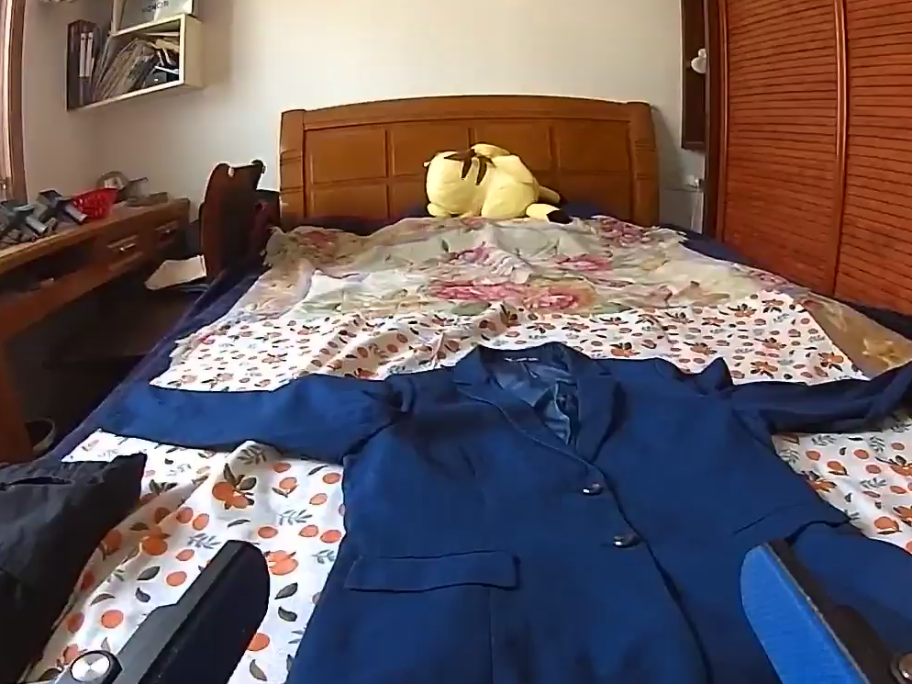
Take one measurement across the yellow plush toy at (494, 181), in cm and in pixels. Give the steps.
True size: about 35.1 cm
Edge pixels: (427, 181), (537, 181)
Size in pixels = 537 - 427 = 110 px
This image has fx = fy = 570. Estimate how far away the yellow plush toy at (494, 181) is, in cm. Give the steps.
Distance = focal length * true size / size in pixels = 570 * 35.1 / 110 = 181.9 cm
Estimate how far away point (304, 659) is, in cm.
29.9
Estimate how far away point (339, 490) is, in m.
0.521
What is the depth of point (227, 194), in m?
1.242
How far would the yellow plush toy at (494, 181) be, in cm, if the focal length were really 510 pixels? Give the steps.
Distance = focal length * true size / size in pixels = 510 * 35.1 / 110 = 162.7 cm
